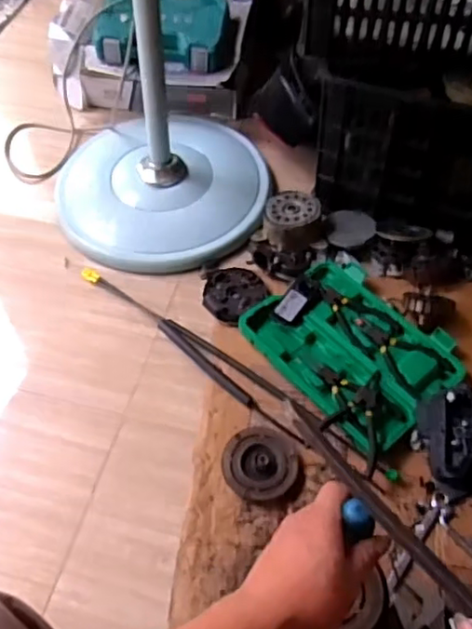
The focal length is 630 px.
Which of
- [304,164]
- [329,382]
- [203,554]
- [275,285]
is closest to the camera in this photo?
[203,554]

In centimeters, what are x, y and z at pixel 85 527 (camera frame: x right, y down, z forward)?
(-20.4, 28.8, 85.7)

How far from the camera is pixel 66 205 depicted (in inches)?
46.15

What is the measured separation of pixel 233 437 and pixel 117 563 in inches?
8.79

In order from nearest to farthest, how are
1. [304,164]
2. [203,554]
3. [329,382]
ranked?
[203,554] < [329,382] < [304,164]

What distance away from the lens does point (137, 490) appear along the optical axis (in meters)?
0.88

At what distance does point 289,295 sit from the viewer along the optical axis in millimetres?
1014

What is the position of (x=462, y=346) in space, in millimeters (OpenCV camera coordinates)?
(360, 51, 1004)

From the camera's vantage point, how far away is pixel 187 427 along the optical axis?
0.93m

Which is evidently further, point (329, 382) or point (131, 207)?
point (131, 207)

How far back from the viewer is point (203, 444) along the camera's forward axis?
0.91 metres

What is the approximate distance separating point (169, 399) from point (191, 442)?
0.263 feet

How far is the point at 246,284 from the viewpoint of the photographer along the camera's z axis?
1.06 meters

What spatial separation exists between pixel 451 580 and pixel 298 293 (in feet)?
2.08

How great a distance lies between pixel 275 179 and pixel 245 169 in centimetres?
6.3

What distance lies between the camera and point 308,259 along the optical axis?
1087 mm

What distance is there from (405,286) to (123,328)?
476 millimetres

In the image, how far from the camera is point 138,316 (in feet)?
3.48

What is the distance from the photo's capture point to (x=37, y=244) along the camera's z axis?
115.3cm

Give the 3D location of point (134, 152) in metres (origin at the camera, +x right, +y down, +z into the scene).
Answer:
(-0.200, -0.320, 1.242)

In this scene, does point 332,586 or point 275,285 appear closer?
point 332,586

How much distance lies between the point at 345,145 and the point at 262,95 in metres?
0.28

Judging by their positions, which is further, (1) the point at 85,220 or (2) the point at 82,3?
(2) the point at 82,3
